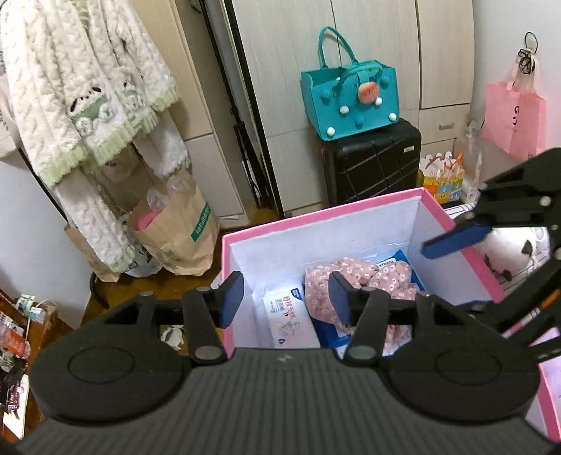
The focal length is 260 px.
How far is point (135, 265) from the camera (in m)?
0.940
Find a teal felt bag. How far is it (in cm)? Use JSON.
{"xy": [351, 98], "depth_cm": 70.7}
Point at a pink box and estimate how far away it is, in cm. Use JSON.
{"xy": [316, 218], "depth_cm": 23.7}
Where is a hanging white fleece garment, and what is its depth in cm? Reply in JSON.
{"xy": [81, 105], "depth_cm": 43.9}
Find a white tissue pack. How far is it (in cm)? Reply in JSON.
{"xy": [288, 322], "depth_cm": 24.9}
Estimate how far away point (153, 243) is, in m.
0.826
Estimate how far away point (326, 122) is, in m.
0.749
